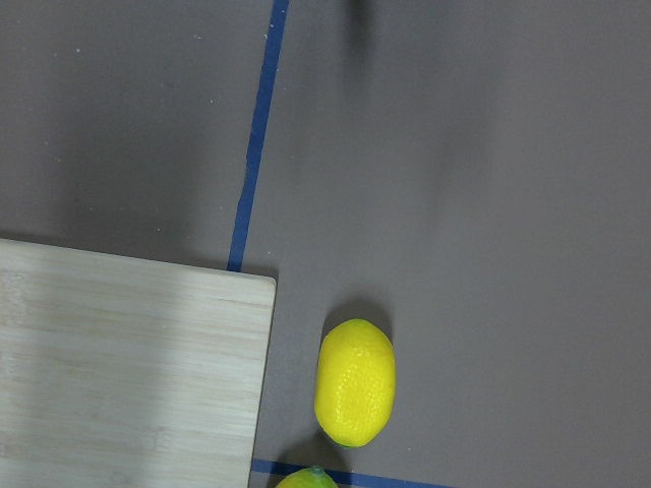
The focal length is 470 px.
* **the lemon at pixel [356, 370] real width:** 50mm
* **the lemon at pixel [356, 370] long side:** 82mm
